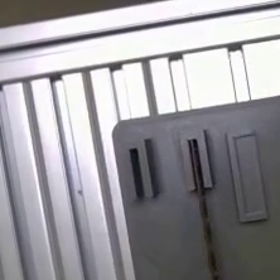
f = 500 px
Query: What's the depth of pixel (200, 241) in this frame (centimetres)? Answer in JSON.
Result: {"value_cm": 31.5}
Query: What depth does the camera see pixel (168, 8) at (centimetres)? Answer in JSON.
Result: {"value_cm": 32.9}
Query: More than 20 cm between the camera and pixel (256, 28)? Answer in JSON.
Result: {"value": true}
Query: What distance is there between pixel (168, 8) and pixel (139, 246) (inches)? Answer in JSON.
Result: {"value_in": 6.1}
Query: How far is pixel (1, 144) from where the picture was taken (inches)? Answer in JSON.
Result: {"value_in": 13.6}
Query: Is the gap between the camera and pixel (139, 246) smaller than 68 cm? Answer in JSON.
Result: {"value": true}
